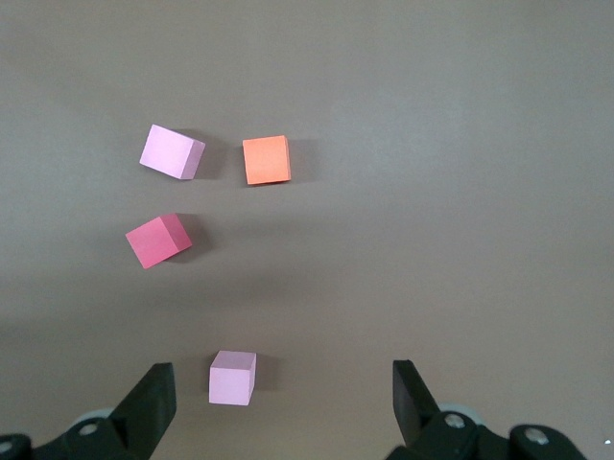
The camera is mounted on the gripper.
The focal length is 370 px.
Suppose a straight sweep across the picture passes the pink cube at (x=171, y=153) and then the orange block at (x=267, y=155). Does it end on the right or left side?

right

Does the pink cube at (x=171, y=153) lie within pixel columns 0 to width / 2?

yes

